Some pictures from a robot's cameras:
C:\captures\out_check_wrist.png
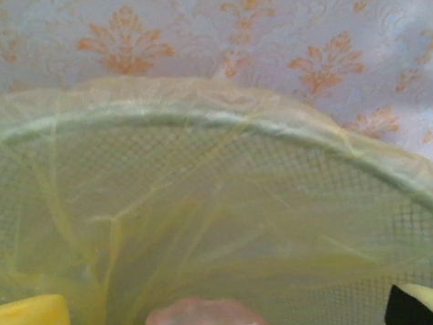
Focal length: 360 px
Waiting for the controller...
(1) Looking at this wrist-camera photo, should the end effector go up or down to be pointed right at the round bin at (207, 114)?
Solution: up
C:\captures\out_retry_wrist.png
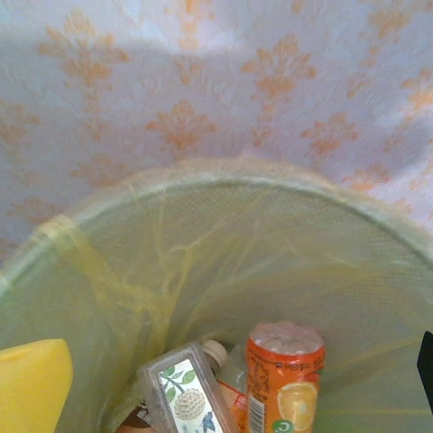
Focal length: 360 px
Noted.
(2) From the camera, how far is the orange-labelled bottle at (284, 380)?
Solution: roughly 10.5 in
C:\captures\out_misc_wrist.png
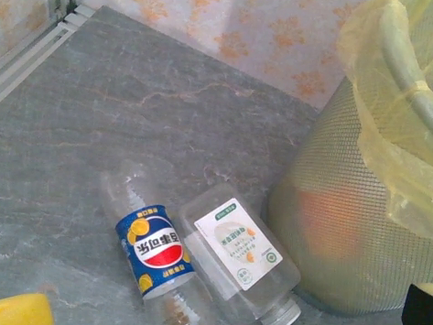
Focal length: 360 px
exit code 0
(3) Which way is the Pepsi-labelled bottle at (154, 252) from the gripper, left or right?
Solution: left
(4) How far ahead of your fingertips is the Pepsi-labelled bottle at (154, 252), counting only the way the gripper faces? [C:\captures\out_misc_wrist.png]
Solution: roughly 8.0 in
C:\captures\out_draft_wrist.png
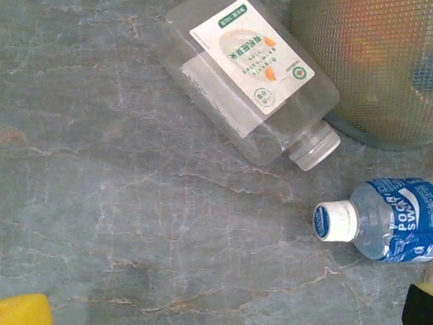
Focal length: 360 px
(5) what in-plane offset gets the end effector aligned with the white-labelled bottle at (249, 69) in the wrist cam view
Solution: 0.7 in to the right, 0.8 in up
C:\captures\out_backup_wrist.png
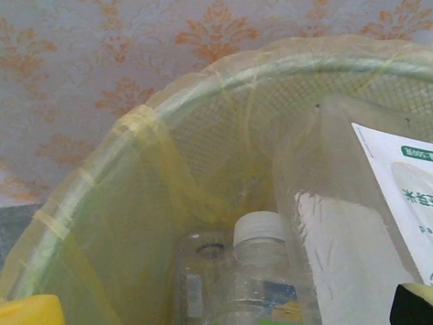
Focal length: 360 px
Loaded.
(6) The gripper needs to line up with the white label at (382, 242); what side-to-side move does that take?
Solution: 2.1 in to the right
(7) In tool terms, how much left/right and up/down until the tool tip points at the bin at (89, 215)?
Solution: 1.9 in to the left, 0.1 in up
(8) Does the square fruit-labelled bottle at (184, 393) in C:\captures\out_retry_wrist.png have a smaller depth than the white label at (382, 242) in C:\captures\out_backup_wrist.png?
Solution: nope
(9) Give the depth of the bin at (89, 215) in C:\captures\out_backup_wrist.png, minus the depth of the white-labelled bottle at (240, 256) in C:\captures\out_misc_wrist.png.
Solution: -9.8 in
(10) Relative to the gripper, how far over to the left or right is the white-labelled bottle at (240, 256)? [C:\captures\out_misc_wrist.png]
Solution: 0.6 in to the right
